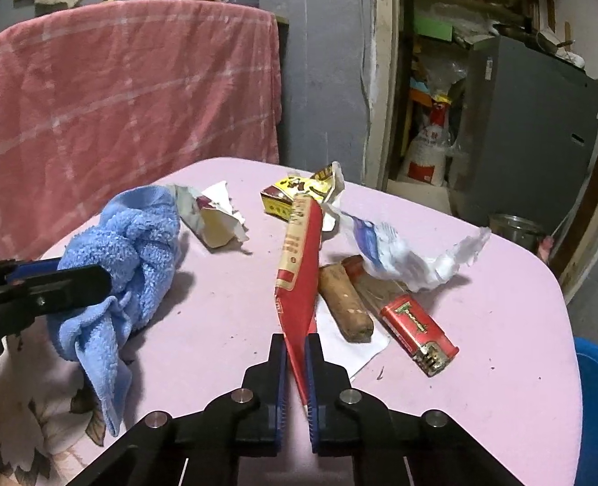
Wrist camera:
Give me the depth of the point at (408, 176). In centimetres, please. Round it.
The depth is 148 cm.

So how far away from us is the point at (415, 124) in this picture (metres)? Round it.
Its depth is about 1.38 m.

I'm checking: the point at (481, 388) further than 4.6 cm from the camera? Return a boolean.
True

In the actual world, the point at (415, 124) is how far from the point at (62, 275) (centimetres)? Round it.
Around 165 cm, point to point.

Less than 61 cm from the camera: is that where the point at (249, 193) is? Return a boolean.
True

